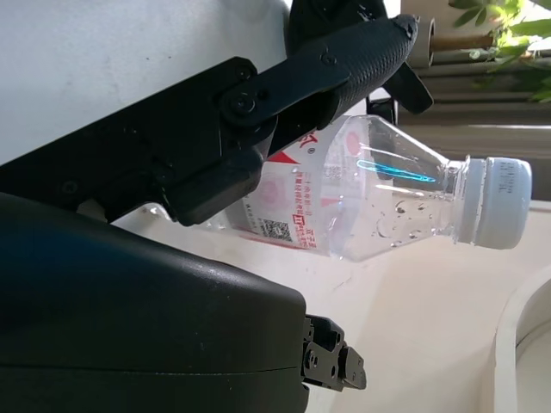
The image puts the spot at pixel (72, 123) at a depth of 14cm.
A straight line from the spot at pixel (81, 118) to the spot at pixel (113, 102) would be 2cm long.
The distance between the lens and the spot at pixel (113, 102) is 16cm.
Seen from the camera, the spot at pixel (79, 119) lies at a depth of 14cm.
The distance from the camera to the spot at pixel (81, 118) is 15cm.
